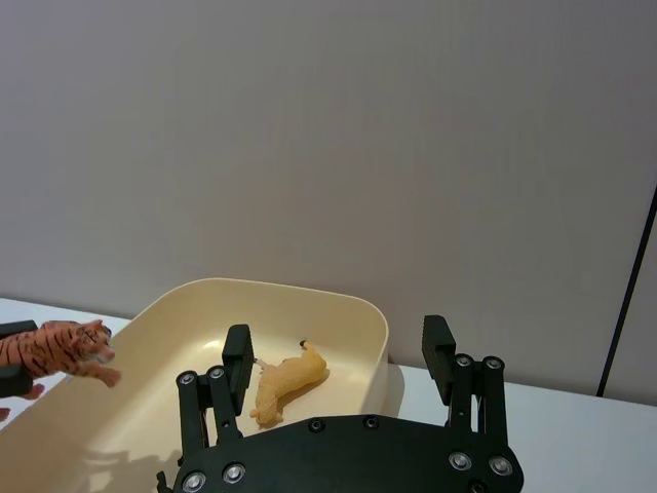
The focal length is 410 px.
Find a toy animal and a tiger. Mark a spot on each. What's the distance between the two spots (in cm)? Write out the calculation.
Toy animal: pixel (298, 372), depth ≈ 38.6 cm
Tiger: pixel (74, 348), depth ≈ 24.6 cm
Offset in the image plane ≈ 13.9 cm
Depth offset = 38.6 - 24.6 = 14.0 cm
Total distance = sqrt(offset in the image plane^2 + depth offset^2) = sqrt(13.9^2 + 14.0^2) = 19.7 cm
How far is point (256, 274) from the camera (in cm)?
41.8
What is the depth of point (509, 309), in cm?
34.1
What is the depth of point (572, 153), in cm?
26.5
